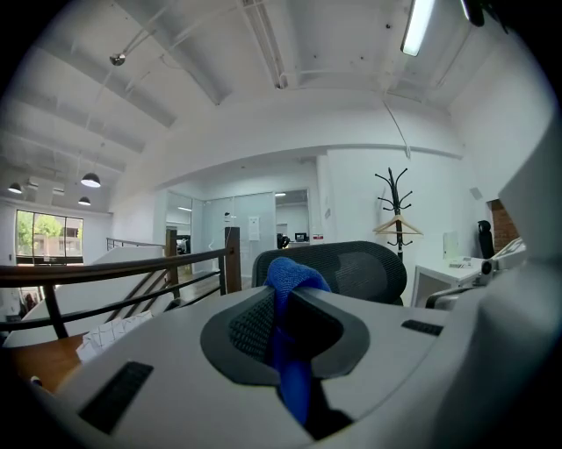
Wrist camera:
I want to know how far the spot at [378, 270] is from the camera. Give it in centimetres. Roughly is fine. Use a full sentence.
Measured from the camera, the spot at [378, 270] is 24 centimetres away.

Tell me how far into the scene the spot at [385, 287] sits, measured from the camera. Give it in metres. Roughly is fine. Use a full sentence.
The depth of the spot at [385, 287] is 0.23 metres.

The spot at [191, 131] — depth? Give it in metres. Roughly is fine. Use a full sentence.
The camera sees the spot at [191, 131] at a depth of 1.97 metres.

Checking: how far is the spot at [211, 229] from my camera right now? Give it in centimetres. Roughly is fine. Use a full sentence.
In this image, the depth of the spot at [211, 229] is roughly 395 centimetres.

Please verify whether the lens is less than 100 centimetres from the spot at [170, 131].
No

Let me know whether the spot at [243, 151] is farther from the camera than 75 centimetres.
Yes

